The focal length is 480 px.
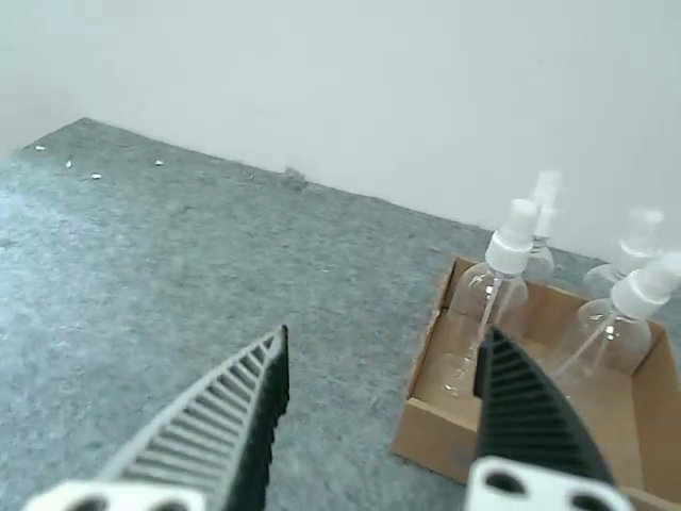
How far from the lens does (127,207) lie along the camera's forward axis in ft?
1.552

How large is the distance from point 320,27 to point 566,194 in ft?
0.956

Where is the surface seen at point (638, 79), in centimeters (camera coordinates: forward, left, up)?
(40.8, -25.5, 15.1)

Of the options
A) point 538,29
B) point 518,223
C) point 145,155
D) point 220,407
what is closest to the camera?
point 220,407

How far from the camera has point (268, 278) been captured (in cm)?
41.3

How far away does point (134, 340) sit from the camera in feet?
1.123

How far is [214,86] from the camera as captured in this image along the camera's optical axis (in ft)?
1.746

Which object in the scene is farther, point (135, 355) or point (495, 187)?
point (495, 187)

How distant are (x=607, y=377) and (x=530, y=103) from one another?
0.247 m

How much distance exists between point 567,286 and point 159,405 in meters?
0.369

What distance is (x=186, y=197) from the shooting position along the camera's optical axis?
0.500 metres

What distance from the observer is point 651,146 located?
1.417 feet

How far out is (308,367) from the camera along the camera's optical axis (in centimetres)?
34.1

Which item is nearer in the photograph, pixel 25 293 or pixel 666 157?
pixel 25 293

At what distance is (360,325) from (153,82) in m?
0.384

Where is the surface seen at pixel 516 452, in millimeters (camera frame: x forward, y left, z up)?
(79, -29, -32)

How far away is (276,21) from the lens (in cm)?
47.4

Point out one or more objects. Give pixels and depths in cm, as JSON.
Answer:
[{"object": "box", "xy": [431, 437], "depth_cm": 27.0}, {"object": "pale wall", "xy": [372, 86], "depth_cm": 47.9}]
